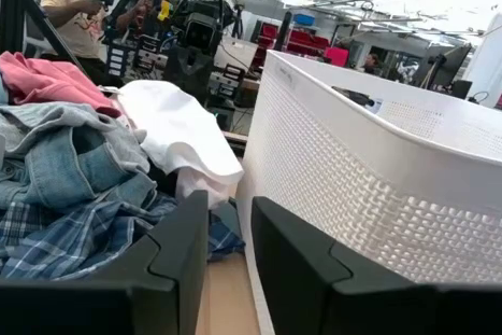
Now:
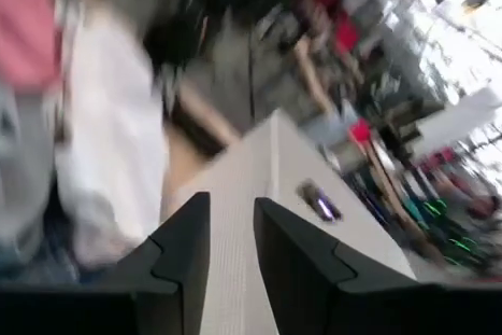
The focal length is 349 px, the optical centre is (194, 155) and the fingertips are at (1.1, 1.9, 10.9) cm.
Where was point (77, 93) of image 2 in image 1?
[132, 114]
